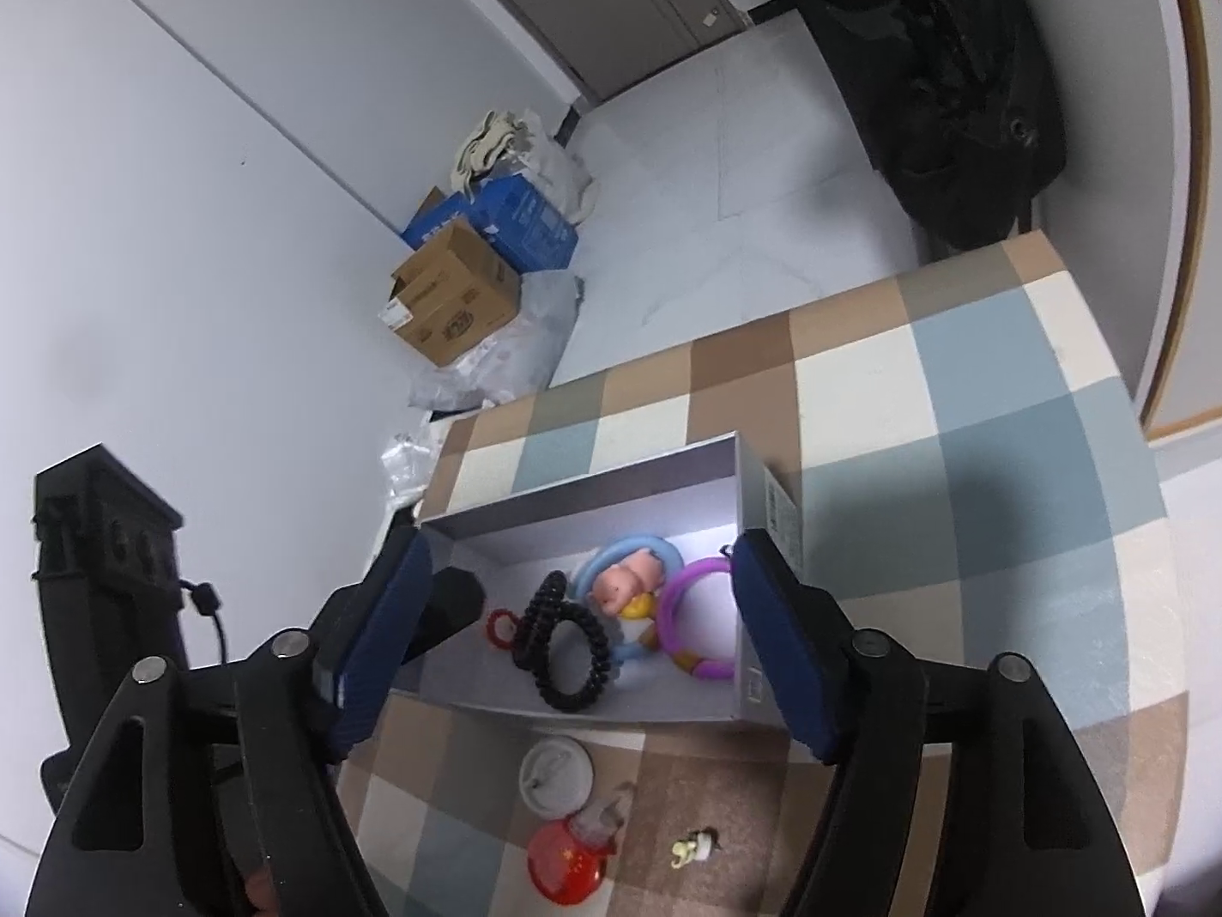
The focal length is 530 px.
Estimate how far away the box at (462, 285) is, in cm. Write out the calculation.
Real size ≈ 28.8 cm
Edges: (405, 340), (496, 254)
Apparent size = √((496 − 405)² + (340 − 254)²) = 125 px
Distance = focal length × real size / apparent size = 530 × 28.8 / 125 = 122.1 cm
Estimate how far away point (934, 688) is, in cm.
6.1
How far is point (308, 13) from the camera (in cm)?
115.0
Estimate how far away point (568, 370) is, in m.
1.142
